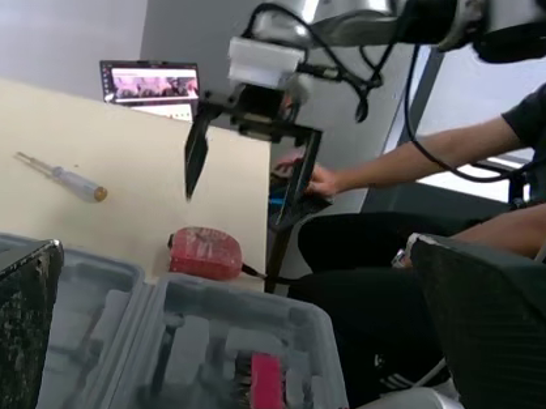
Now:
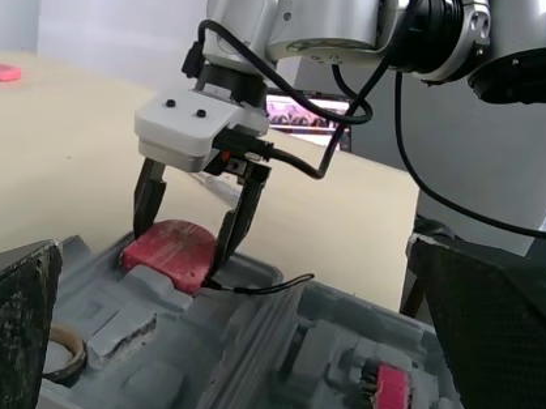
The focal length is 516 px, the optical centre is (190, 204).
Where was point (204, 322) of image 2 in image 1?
[65, 343]
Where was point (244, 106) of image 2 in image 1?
moved
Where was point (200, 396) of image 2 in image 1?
out of view
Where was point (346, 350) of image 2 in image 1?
[218, 343]
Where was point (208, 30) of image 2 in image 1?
moved
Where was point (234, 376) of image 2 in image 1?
[101, 405]
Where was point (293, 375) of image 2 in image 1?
[165, 386]
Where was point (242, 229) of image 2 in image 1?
moved
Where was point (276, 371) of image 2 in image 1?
[147, 386]
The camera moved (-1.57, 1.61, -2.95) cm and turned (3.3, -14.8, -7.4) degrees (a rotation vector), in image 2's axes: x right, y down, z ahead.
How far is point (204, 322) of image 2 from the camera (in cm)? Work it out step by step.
In image 1: (65, 343)
Lens distortion: small
Corrected for the turn = (65, 343) rotated by (-3.3, 14.8, 7.4) degrees = (181, 362)
Shift in y = 362 - 322 = 40 px
Pixels from centre = 362 - 204 = 158 px
Depth = (focal length * move down - pixels from centre * move ahead) / shift = (516 * 1.61 - 158 * (-2.95)) / 40 = (830.76 - (-466.1)) / 40 = 1296.86 / 40 = 32.4 cm
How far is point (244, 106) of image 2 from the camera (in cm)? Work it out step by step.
In image 1: it moved, so can't triangulate
Estimated depth ≈ 33.7 cm
